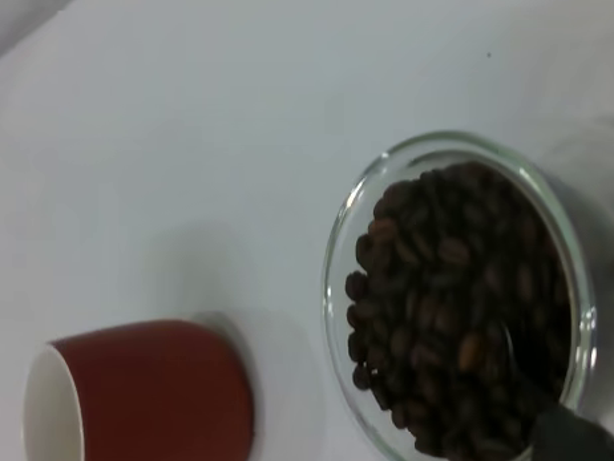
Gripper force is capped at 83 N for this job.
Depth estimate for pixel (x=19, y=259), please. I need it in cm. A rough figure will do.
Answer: 63 centimeters
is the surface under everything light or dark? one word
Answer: Light
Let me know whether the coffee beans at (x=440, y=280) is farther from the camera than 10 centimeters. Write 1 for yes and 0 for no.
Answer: 1
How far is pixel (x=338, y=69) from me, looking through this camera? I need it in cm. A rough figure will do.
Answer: 35 centimeters
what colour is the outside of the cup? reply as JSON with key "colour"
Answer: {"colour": "red"}
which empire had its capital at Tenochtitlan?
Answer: The Aztec Empire
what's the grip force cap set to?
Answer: The grip force is capped at 83 N.
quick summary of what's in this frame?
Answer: A clear glass bowl of dark roasted beans and a cup lying on its side sit on a white surface, with a dark object partly in view at the lower right.
